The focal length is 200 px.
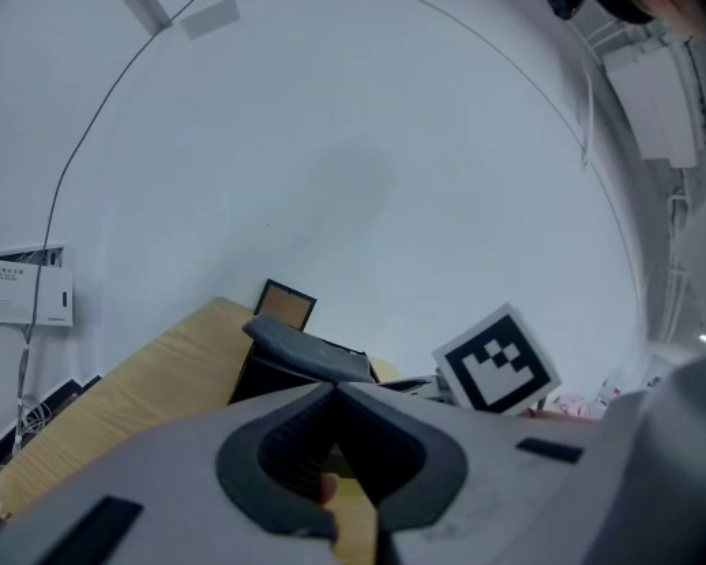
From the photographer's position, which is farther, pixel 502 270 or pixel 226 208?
pixel 502 270

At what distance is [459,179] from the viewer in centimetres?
59.2

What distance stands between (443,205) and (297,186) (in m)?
0.440

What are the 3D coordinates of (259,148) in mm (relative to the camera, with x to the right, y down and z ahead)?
(-248, -370, 465)

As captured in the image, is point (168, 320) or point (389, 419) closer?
point (389, 419)

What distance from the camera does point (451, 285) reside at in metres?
0.660

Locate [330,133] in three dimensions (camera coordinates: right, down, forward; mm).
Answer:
(-54, -417, 494)

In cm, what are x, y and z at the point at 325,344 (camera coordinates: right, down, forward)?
(-5.7, 12.9, 41.5)

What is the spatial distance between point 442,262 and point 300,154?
1.736 ft

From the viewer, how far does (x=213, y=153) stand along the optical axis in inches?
17.24

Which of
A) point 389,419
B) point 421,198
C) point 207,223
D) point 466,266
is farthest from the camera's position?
point 466,266

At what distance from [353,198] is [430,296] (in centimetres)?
38.5

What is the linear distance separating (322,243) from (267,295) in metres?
0.212

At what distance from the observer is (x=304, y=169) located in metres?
0.503

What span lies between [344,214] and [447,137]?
435 millimetres

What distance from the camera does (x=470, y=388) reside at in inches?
4.72

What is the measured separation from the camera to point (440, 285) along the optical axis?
2.137 ft

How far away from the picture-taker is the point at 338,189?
0.532 m

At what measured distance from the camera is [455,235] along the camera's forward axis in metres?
0.626

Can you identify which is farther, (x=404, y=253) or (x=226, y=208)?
(x=404, y=253)

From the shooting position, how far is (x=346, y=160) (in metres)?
0.520

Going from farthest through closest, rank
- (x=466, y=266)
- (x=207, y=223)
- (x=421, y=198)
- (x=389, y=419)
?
(x=466, y=266) → (x=421, y=198) → (x=207, y=223) → (x=389, y=419)

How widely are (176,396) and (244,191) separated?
498mm
